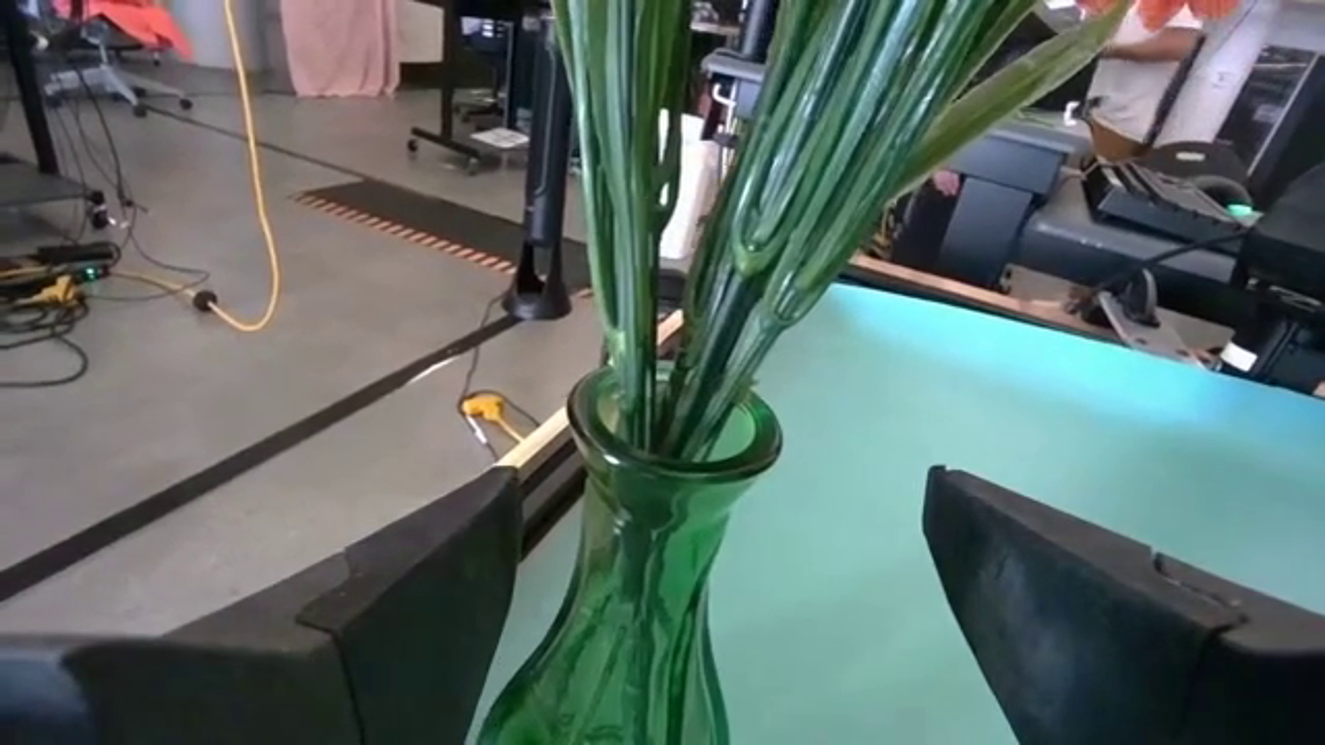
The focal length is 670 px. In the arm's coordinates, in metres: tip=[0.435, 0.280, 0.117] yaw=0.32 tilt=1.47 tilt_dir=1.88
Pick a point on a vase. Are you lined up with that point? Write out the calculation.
Vase: pixel (613, 683)
Where the gripper would land if lowered straight down: (730, 495)
Offset right in the image ~ -0.015 m
Offset up in the image ~ 0.001 m
Image right, in the arm's axes = (cos(yaw), sin(yaw)) = (cos(0.32), sin(0.32)) = (0.949, 0.315)
Image up, in the arm's axes = (-sin(yaw), cos(yaw)) = (-0.315, 0.949)
Move = offset right * image right + offset up * image up = -0.015 * (0.949, 0.315) + 0.001 * (-0.315, 0.949) = (-0.015, -0.004) m
Goal = tip + move = (0.435, 0.280) + (-0.015, -0.004) = (0.420, 0.276) m
Length of the move = sqrt((-0.015)**2 + (-0.004)**2) = 0.016 m
Lined up (within 0.02 m)? 0.016 < 0.02, so yes
